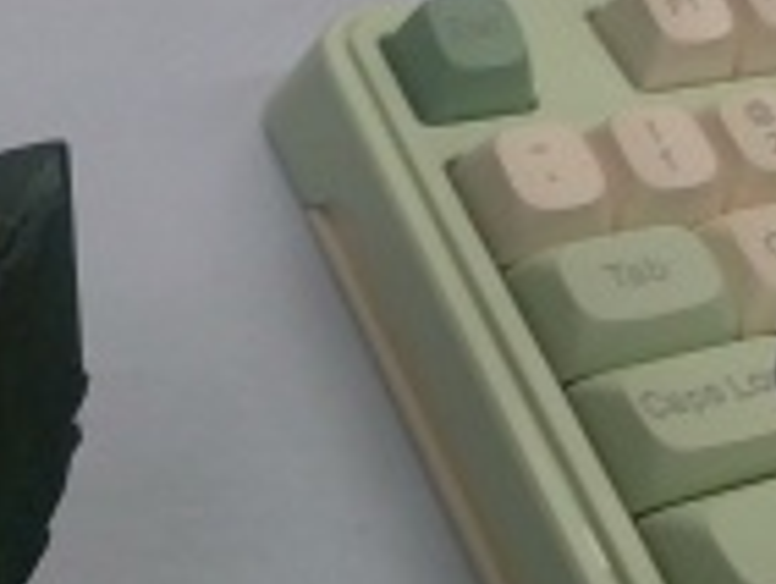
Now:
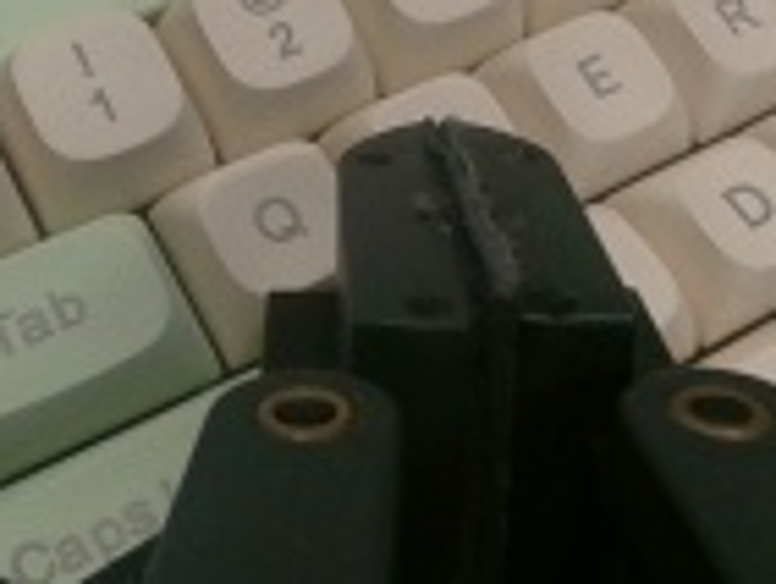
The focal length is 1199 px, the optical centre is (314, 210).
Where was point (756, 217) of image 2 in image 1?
out of view
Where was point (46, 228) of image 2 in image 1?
[621, 231]
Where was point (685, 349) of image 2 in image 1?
out of view
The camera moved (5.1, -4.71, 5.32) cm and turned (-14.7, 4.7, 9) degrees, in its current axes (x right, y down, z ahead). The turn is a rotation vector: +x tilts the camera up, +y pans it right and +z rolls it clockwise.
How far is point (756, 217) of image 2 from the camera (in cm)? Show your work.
Match in image 1: out of view, so can't triangulate
Depth by eye: about 11.6 cm
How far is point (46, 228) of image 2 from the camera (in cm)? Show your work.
Match in image 1: (621, 231)
Lens distortion: small
With the camera's turn undone = (621, 231) rotated by (14.7, -4.7, -9) degrees = (501, -121)
Shift in x = 501 - 46 = 455 px
Pixels from centre = 501 - 314 = 187 px
Depth = (focal length * move right - pixels from centre * move ahead) / shift = (1199 * 5.1 - 187 * 5.32) / 455 = (6114.9 - 994.84) / 455 = 5120.06 / 455 = 11.3 cm
